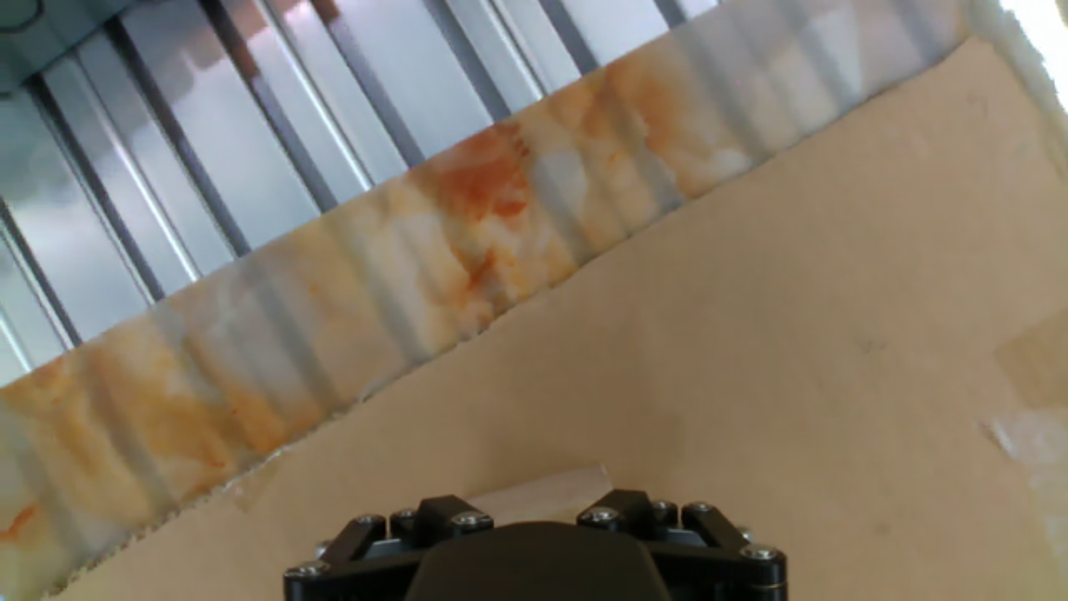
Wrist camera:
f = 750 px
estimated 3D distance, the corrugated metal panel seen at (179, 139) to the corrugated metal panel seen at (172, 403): 4.2 inches
